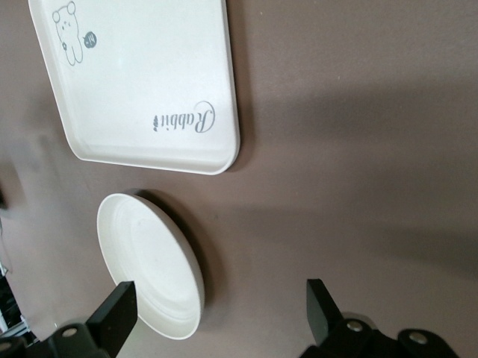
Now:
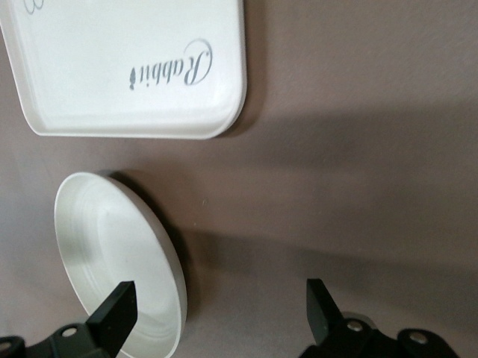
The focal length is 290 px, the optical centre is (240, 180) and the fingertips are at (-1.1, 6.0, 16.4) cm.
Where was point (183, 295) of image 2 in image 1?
[201, 286]
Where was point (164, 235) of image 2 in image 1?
[185, 242]
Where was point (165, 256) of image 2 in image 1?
[185, 258]
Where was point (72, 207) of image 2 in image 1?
[111, 218]
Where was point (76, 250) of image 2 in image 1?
[115, 251]
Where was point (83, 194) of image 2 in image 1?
[119, 208]
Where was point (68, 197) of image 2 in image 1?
[107, 210]
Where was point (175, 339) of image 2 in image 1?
[196, 321]
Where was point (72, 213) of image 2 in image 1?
[110, 222]
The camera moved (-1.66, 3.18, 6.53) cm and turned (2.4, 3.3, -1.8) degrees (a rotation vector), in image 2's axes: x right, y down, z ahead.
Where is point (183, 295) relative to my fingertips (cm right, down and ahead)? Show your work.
Same point in image 1: (201, 286)
Lens distortion: small
With the camera's turn undone = (201, 286) rotated by (-2.4, -3.3, 1.8) degrees = (179, 300)
Shift in y = 300 − 295 = 5 px, too small to triangulate
Estimated depth ≈ 23.5 cm
Right of the camera = (x − centre x) × depth / focal length = (183 − 240) × 23.5 / 290 = -4.6 cm
Down from the camera = (y − centre y) × depth / focal length = (295 − 180) × 23.5 / 290 = 9.3 cm
From the fingertips = (right, down, depth) − fingertips = (-4.6, 9.3, 23.5) − (-1.1, 6.0, 16.4) = (-3.5, 3.3, 7.1) cm
Between the fingers? no
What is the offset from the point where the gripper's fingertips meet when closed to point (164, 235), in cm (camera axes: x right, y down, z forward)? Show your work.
Same point in image 1: (185, 242)
Lens distortion: small
With the camera's turn undone = (185, 242) rotated by (-2.4, -3.3, 1.8) degrees = (165, 254)
Shift in y = 254 − 235 = 19 px
Pixels from centre = 254 − 180 = 74 px
Depth = (focal length × move down − pixels from centre × move ahead) / shift = (290 × 3.18 − 74 × 6.53) / 19 = (922.2 − 483.22) / 19 = 438.98 / 19 = 23.1 cm
Right of the camera = (x − centre x) × depth / focal length = (164 − 240) × 23.1 / 290 = -6.1 cm
Down from the camera = (y − centre y) × depth / focal length = (235 − 180) × 23.1 / 290 = 4.4 cm
From the fingertips = (right, down, depth) − fingertips = (-6.1, 4.4, 23.1) − (-1.1, 6.0, 16.4) = (-5.0, -1.6, 6.7) cm
Between the fingers? no
